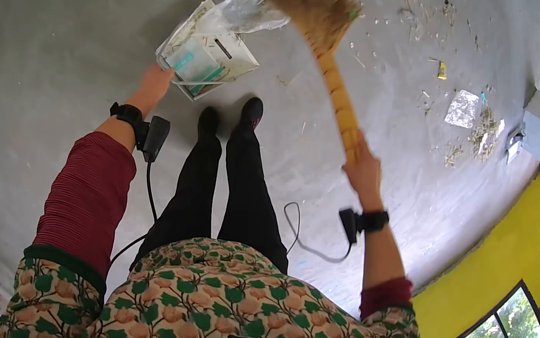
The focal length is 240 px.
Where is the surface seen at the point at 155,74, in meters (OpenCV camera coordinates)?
(-0.206, -0.170, 0.373)

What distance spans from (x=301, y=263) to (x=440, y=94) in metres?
1.49

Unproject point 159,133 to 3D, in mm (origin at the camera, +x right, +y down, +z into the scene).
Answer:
(-169, -53, 338)

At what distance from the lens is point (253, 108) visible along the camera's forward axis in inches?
39.19

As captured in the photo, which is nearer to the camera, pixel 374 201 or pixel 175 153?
pixel 374 201

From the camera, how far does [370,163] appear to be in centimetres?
42.8

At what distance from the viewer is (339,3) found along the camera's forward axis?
0.58 meters

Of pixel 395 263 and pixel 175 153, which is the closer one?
pixel 395 263

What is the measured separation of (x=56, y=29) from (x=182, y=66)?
727 millimetres

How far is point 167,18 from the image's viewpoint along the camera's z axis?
0.74 metres

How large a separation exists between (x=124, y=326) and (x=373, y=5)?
4.109ft

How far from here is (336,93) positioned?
511 millimetres

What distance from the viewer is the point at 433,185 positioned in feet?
4.78

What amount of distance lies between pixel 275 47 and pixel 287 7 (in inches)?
12.62

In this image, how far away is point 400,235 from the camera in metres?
1.60

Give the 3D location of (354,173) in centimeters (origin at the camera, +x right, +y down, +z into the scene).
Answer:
(15.8, 0.9, 42.9)

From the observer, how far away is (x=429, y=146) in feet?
4.20

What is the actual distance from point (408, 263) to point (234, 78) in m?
2.19

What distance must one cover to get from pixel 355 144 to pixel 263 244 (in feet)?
1.04

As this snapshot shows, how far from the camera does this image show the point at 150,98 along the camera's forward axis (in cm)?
34.8
